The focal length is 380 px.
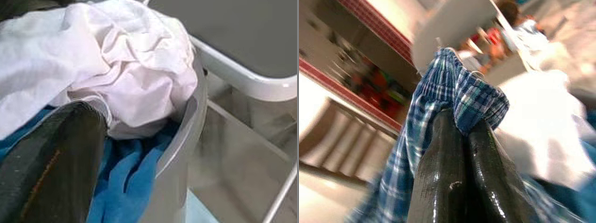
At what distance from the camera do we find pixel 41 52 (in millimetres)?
255

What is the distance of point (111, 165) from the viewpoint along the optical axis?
11.36 inches

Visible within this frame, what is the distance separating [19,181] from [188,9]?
72.9 centimetres

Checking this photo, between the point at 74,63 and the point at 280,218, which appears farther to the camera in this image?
the point at 280,218

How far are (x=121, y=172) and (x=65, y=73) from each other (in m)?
0.075

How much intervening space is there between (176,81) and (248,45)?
388mm

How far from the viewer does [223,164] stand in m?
0.982

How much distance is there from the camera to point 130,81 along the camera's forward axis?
28.6cm

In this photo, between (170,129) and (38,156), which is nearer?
(38,156)

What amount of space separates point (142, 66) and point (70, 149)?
0.695ft

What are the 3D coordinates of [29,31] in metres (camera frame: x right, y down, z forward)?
(-0.076, -0.052, 0.266)

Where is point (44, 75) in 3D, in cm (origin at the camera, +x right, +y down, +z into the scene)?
(-6.3, -2.2, 25.1)

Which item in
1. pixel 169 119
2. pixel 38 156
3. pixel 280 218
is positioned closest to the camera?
pixel 38 156

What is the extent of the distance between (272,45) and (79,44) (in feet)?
1.514

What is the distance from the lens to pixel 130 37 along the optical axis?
0.294 m

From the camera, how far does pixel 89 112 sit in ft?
0.321

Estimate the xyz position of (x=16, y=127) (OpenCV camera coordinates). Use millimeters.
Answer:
(-80, 10, 251)

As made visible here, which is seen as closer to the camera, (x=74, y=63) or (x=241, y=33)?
(x=74, y=63)

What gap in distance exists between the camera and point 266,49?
0.636 meters

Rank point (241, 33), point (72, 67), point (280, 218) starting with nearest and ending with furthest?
point (72, 67), point (241, 33), point (280, 218)

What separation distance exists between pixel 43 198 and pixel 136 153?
231mm

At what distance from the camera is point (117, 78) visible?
0.919 feet

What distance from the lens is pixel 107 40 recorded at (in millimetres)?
284
